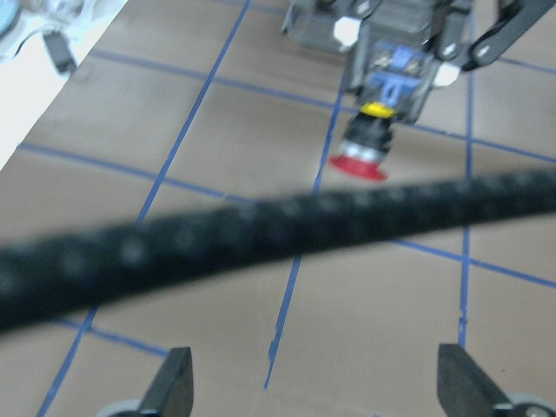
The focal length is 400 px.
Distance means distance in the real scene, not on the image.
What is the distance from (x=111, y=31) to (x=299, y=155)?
1.501 ft

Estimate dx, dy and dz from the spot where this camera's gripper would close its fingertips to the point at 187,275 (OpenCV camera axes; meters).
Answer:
(-0.075, -0.013, 0.110)

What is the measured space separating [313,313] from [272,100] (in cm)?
38.5

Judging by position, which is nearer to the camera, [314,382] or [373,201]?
[373,201]

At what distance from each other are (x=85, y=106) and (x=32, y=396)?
454 mm

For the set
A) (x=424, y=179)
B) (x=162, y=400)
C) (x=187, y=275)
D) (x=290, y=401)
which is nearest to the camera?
(x=162, y=400)

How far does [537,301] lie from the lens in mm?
573

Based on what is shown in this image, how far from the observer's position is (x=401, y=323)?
544 mm

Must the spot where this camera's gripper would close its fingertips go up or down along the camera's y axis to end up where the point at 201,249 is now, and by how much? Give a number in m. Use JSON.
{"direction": "up", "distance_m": 0.031}

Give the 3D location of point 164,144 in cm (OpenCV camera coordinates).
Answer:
(-18.9, -10.7, 66.0)

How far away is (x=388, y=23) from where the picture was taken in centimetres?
26.8

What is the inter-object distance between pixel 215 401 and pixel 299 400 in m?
0.101

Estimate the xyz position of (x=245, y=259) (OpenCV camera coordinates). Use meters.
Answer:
(-0.025, 0.035, 0.284)

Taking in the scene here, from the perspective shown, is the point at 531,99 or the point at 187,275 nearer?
the point at 187,275

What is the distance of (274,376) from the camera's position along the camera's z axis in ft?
1.644

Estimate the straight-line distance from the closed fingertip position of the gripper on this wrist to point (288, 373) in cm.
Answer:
37.4

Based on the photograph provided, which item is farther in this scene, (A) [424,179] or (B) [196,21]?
(B) [196,21]

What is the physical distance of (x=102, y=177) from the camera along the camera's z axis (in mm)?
622

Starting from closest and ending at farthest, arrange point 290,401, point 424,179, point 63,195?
1. point 290,401
2. point 63,195
3. point 424,179

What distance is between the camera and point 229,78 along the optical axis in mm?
742

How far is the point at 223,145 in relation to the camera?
2.188 ft

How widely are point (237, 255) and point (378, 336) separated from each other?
329 millimetres

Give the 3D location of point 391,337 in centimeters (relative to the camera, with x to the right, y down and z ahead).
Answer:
(14.7, 16.9, 53.4)

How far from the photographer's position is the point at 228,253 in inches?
10.91

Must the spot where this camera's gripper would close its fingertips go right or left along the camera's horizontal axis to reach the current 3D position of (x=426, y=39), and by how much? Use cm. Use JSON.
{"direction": "right", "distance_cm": 9.1}

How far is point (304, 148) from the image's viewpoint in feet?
2.214

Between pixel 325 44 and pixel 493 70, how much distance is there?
0.338 meters
